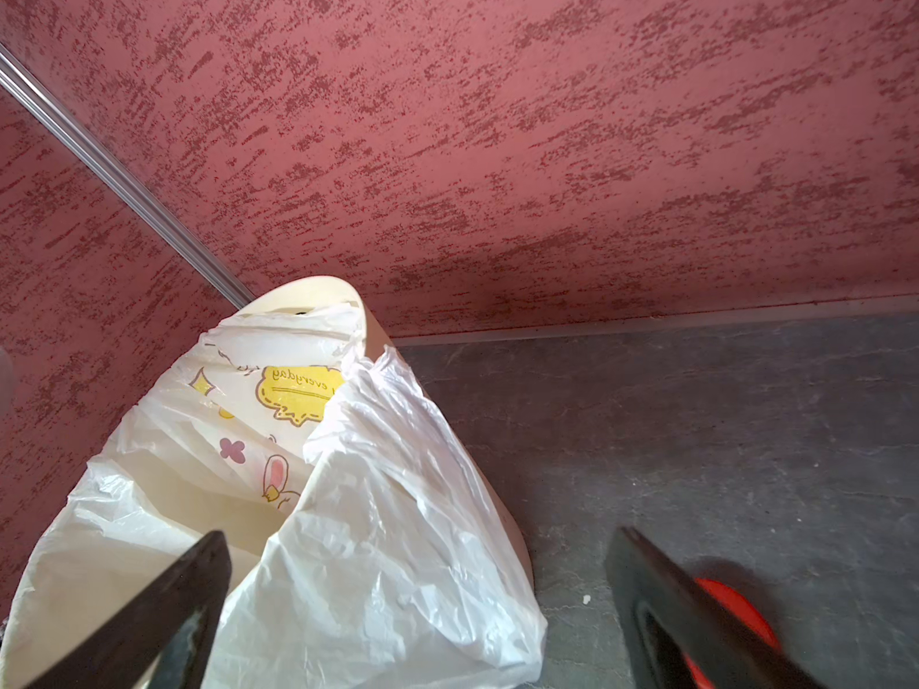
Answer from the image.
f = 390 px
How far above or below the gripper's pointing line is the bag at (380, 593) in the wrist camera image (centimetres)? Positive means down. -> +7.4
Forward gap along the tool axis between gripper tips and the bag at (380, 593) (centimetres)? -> 3.7
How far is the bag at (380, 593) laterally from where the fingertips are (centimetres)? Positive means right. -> -1.5
